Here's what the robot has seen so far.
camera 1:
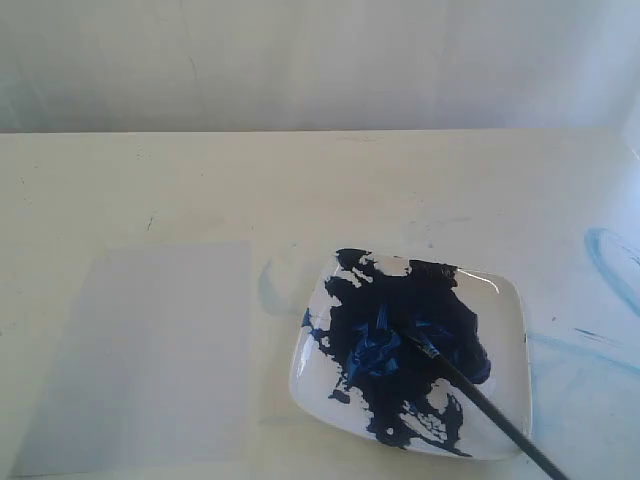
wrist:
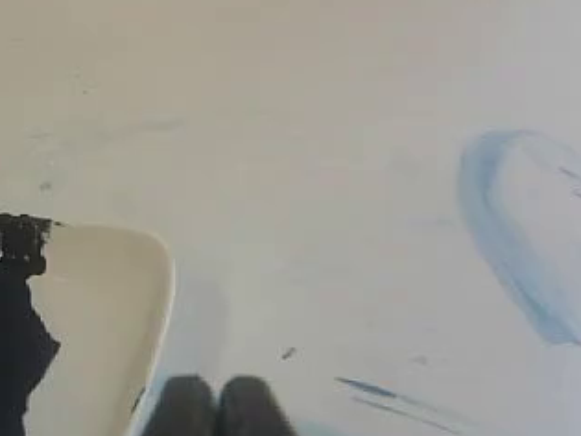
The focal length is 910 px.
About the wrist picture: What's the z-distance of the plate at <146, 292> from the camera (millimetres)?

Approximately 350 millimeters.

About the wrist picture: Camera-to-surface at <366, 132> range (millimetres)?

485 millimeters from the camera.

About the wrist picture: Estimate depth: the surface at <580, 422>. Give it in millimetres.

About 324 millimeters from the camera.

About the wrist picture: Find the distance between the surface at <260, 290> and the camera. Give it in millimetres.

Somewhere near 381 millimeters.

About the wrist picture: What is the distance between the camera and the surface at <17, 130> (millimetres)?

496 millimeters, roughly.

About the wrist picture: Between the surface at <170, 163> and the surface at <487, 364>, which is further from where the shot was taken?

It would be the surface at <170, 163>.

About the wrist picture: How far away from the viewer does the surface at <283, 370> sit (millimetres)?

It's roughly 344 millimeters from the lens.

